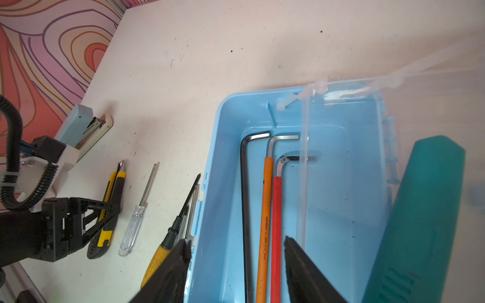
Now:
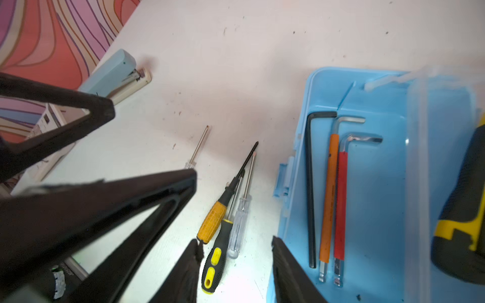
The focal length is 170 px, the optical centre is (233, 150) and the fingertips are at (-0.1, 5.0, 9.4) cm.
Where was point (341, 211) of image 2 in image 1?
[275, 246]
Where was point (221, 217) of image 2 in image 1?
[162, 263]
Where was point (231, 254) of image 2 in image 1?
out of view
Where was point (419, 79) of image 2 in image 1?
[305, 97]
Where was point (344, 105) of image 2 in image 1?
[279, 123]
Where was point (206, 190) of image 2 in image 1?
[155, 231]
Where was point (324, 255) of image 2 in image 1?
[260, 300]
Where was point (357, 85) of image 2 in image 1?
[272, 105]
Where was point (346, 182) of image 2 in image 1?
[281, 211]
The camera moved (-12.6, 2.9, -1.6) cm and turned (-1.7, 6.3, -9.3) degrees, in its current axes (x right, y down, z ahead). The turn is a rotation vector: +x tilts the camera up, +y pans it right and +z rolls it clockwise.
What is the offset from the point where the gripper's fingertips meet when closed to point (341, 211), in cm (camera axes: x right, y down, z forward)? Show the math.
Match in image 1: (275, 246)
Lens distortion: small
With the camera's turn undone = (275, 246) rotated by (1.7, -6.3, 9.3) degrees = (240, 242)
Disparity in x = 240 - 341 = -101 px
Pixels from centre = 240 - 233 = 7 px
Depth = (focal length × move right - pixels from centre × move ahead) / disparity = (170 × (-12.6) - 7 × (-1.6)) / (-101) = (-2142 - (-11.2)) / (-101) = -2130.8 / (-101) = 21.1 cm
Right of the camera ≈ 13.5 cm
Down from the camera ≈ 7.0 cm
Offset = (right, down, depth) - fingertips = (13.5, 7.0, 21.1) - (-0.1, 5.0, 9.4) = (13.6, 2.0, 11.7) cm
Between the fingers? no
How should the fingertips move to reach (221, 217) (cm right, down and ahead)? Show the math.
Match in image 1: (162, 263)
Lens distortion: small
With the camera's turn undone = (162, 263) rotated by (1.7, -6.3, 9.3) degrees = (122, 247)
Disparity in x = 122 - 221 = -99 px
Pixels from centre = 122 - 233 = -111 px
Depth = (focal length × move right - pixels from centre × move ahead) / disparity = (170 × (-12.6) - (-111) × (-1.6)) / (-99) = (-2142 - 177.6) / (-99) = -2319.6 / (-99) = 23.4 cm
Right of the camera ≈ -1.6 cm
Down from the camera ≈ 8.6 cm
Offset = (right, down, depth) - fingertips = (-1.6, 8.6, 23.4) - (-0.1, 5.0, 9.4) = (-1.5, 3.6, 14.0) cm
Between the fingers? no
